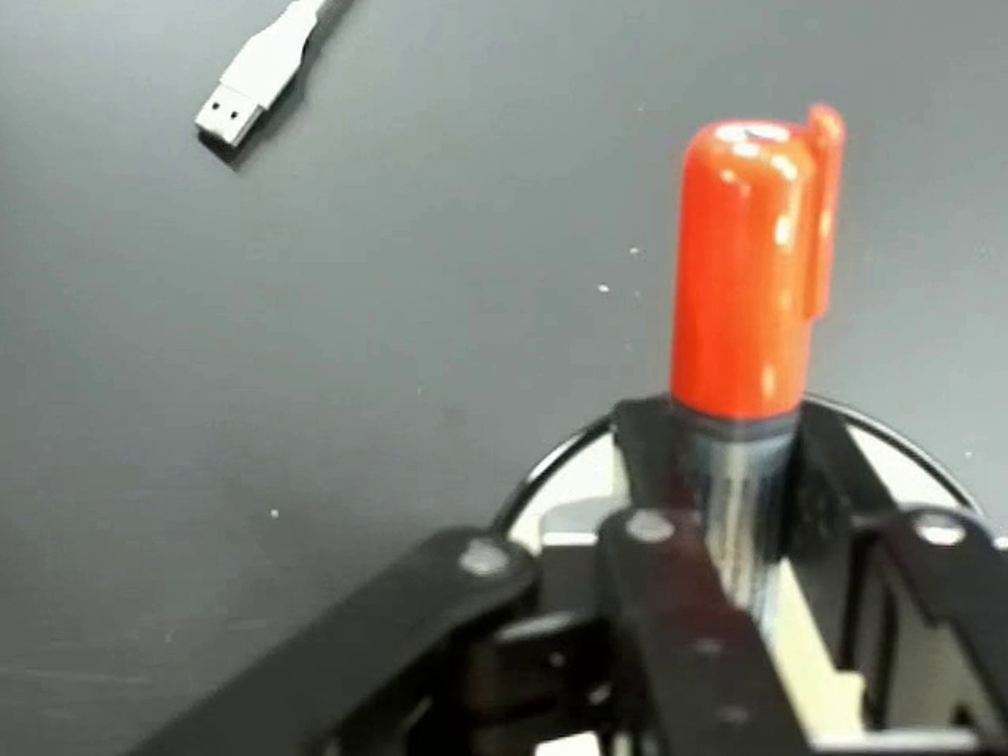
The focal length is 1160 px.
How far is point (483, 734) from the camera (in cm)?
12.0
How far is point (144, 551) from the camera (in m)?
0.258
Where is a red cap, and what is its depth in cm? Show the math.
Location: (761, 174)
Opposite edges: (737, 418), (767, 124)
Size in pixels = √((767 - 737)² + (418 - 124)²) = 296 px
Physical size ≈ 3.8 cm
Distance from the camera = focal length · physical size / size in pixels = 1160 · 3.8 / 296 = 14.9 cm
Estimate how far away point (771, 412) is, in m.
0.152
